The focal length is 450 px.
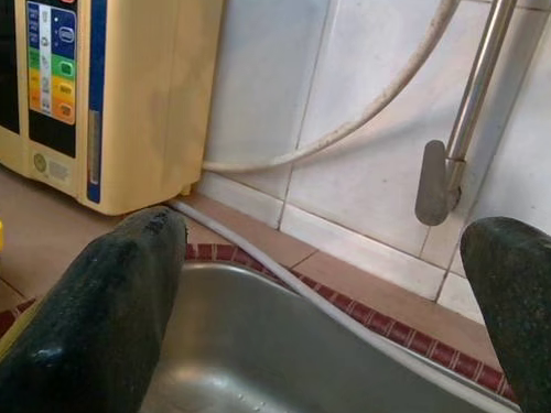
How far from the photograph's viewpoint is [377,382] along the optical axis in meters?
0.387

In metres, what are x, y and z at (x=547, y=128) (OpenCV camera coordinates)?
(0.226, -0.065, 0.360)

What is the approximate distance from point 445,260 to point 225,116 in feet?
0.980

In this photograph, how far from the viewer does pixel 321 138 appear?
1.488 ft

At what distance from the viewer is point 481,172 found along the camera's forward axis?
0.392 m

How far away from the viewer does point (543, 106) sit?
358mm

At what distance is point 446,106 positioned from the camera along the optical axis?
395 millimetres

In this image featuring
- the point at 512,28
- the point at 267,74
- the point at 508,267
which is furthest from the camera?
the point at 267,74

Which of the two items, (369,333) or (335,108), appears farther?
(335,108)

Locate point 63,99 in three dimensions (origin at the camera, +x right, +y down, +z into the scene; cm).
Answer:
(-19.9, -10.0, 41.1)

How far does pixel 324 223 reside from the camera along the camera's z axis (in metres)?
0.492

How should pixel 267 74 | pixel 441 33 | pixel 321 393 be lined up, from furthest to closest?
1. pixel 267 74
2. pixel 321 393
3. pixel 441 33

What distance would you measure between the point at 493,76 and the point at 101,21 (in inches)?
13.09

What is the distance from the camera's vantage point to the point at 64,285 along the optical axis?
6.5 cm

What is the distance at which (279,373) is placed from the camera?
0.449 m

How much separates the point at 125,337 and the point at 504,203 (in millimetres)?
395

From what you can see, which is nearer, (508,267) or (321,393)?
(508,267)

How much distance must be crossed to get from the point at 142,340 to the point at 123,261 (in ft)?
0.044

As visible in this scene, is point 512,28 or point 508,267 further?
point 512,28

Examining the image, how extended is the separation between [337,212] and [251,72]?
0.613ft

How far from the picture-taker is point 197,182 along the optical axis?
22.48 inches

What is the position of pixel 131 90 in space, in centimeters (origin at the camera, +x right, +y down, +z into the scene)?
(-12.9, -10.4, 39.4)
